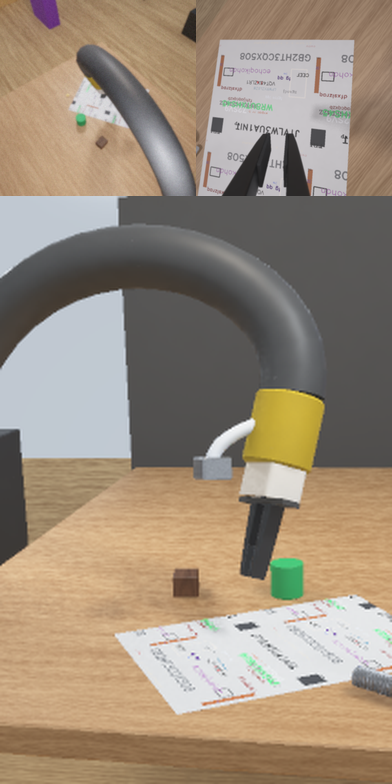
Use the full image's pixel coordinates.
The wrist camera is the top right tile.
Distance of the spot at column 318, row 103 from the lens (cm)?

16 centimetres

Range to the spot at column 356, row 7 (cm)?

17 centimetres

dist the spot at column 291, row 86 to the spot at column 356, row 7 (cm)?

15 centimetres

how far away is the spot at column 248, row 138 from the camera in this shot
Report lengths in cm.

17 centimetres

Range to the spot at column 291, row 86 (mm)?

171 millimetres

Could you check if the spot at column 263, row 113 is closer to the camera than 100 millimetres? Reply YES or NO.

NO

